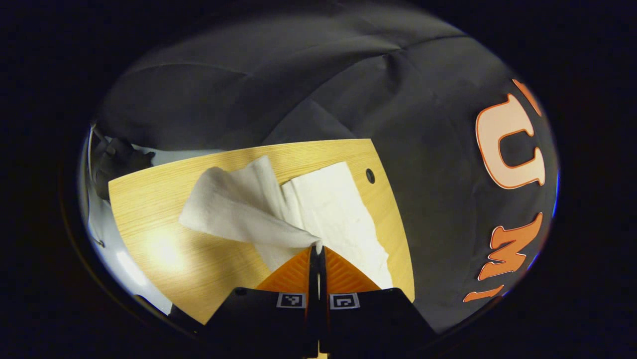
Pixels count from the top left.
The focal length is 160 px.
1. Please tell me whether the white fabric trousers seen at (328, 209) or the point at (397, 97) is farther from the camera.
the point at (397, 97)
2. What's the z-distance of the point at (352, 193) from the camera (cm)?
approximately 43.2 centimetres
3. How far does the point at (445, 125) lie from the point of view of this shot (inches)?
approximately 14.2 inches
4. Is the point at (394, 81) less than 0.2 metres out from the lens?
no
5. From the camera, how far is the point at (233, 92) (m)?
approximately 0.375 metres
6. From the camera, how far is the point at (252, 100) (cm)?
approximately 45.5 centimetres
